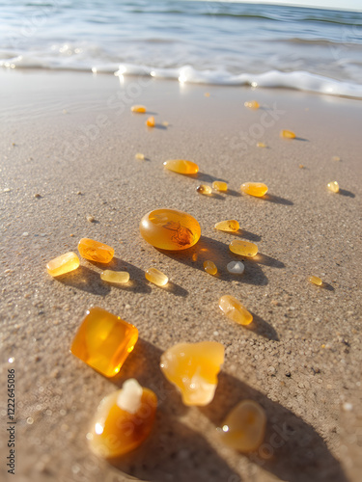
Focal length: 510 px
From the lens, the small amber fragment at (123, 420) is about 0.140 metres away.
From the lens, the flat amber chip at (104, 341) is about 0.160 metres away.
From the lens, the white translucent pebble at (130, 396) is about 0.142 metres away.
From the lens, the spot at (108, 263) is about 0.208 metres away.
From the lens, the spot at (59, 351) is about 0.164 metres away.
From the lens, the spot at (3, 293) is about 0.186 metres away.
